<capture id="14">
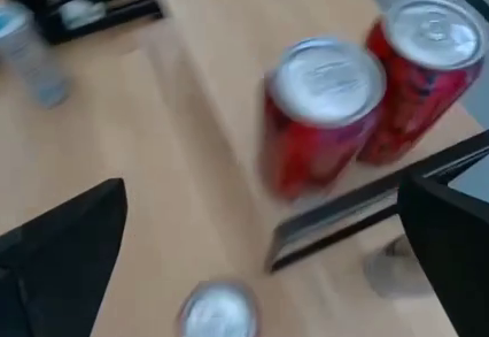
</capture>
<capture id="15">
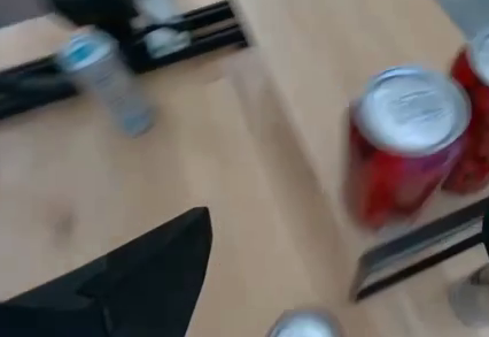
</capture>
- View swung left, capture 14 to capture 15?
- Yes.
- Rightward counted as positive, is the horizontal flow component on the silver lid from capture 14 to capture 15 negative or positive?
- Positive.
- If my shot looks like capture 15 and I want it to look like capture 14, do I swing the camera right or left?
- Right.
